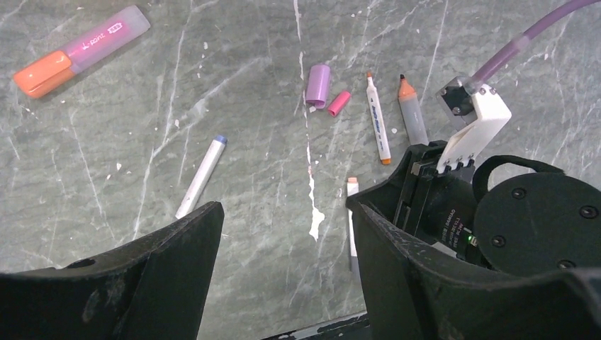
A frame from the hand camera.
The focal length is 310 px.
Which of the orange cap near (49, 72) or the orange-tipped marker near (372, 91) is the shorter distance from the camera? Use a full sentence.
Between the orange cap near (49, 72) and the orange-tipped marker near (372, 91), the one more in the foreground is the orange cap.

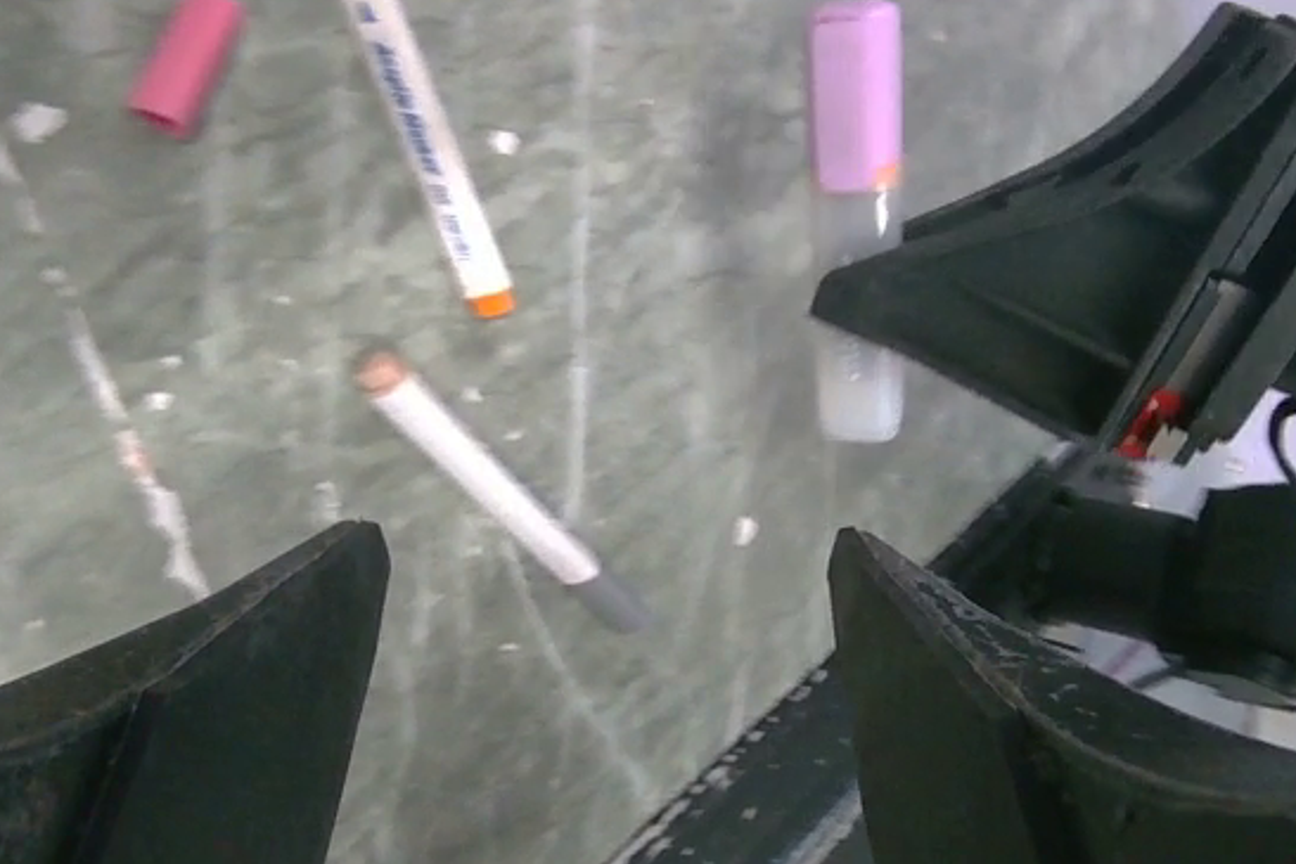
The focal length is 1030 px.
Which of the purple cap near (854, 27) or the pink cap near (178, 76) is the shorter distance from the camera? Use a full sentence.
Between the purple cap near (854, 27) and the pink cap near (178, 76), the one more in the foreground is the pink cap.

